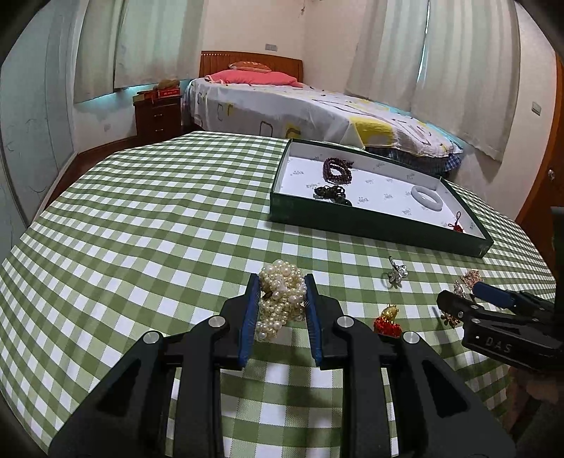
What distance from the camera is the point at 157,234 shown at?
19.4 cm

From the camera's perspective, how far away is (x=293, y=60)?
7.277 feet

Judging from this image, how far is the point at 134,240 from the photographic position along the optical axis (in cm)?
18.2

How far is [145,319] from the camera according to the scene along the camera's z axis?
0.125m

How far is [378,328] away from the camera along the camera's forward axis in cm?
13.8

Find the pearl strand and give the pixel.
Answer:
(282, 292)

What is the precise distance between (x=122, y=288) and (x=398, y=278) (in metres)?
0.243

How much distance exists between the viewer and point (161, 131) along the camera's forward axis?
165.3 centimetres

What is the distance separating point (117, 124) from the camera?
1.567 metres

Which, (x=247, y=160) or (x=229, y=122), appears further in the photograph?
(x=229, y=122)

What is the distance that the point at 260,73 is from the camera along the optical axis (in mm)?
1757

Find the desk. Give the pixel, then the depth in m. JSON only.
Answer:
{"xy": [141, 211], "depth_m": 0.218}

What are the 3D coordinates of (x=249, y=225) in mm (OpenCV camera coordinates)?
(-35, -2, 222)

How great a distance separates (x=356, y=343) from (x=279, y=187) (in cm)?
22.9

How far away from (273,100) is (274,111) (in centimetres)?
5.6

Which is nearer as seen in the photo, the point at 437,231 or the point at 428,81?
the point at 437,231

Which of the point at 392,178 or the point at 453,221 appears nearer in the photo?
the point at 453,221

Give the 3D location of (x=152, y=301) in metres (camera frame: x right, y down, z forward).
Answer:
(-0.100, 0.057, 0.138)

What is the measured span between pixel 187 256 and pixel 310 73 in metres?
2.946
